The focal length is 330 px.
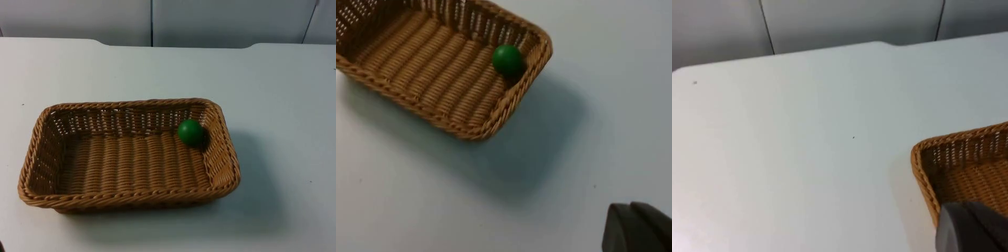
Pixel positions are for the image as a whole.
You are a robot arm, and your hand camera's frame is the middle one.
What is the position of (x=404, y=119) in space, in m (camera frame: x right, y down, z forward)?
(-0.135, -0.009, 0.450)

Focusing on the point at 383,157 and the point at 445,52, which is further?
the point at 445,52

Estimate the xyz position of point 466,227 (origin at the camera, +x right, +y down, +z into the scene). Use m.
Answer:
(-0.044, 0.122, 0.393)

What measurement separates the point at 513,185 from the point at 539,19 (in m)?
0.284

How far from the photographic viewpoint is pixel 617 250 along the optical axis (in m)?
0.104

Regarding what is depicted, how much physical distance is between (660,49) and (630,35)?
0.052m

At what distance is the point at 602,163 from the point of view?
1.462ft

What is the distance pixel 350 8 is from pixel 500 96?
238 millimetres

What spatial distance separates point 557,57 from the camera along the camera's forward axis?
51.8cm

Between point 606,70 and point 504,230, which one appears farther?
point 606,70

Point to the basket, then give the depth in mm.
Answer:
(492, 119), 387 mm

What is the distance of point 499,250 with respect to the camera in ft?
1.262

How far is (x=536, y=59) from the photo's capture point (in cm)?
42.5

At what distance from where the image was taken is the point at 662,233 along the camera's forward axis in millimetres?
97

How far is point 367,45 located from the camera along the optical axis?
0.487 metres

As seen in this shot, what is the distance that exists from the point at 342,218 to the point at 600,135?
34.7 centimetres

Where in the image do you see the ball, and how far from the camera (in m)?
(507, 59), 0.455 m

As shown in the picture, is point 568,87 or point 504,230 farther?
point 568,87

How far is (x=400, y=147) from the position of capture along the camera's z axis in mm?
432
